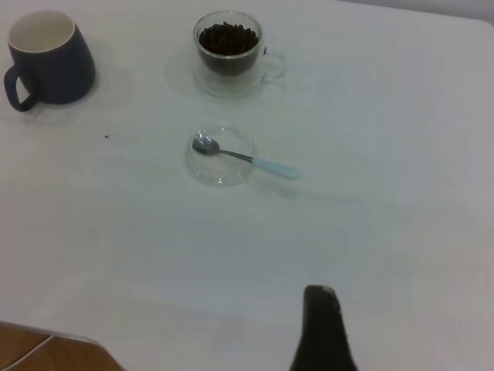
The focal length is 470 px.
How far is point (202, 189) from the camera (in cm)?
54.8
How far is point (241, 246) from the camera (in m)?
0.51
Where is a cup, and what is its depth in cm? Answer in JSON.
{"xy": [224, 75], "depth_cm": 59.7}
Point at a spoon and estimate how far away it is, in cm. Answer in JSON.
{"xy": [204, 144], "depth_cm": 57.6}
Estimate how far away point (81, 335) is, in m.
0.46
